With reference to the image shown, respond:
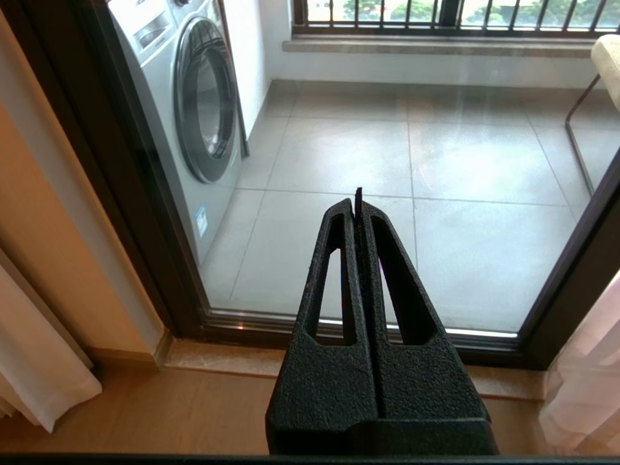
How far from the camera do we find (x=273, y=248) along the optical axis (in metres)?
1.043

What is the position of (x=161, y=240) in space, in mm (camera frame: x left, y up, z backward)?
(333, -20, -959)

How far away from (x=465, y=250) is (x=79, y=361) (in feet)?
3.225

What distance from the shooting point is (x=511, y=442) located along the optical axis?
1.011m

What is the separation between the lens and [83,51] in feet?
2.132

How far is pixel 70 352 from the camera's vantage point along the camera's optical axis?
1.040m

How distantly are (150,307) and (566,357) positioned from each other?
106.6 cm

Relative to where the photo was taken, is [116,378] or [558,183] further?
[116,378]

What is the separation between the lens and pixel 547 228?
837mm

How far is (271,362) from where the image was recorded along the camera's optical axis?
46.59 inches

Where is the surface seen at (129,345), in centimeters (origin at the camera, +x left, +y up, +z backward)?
(48.5, -30.7, -113.9)

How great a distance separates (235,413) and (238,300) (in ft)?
0.975

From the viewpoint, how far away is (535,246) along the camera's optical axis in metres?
0.871

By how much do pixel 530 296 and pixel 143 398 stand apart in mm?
1043

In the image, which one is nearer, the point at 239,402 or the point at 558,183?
the point at 558,183

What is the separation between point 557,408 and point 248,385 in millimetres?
785

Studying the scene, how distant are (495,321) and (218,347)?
78.1 cm

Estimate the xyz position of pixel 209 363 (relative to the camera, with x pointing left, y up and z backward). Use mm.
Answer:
(293, -385, -1235)

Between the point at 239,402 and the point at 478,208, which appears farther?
the point at 239,402

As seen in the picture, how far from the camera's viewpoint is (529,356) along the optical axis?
42.69 inches

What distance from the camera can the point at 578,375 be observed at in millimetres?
912
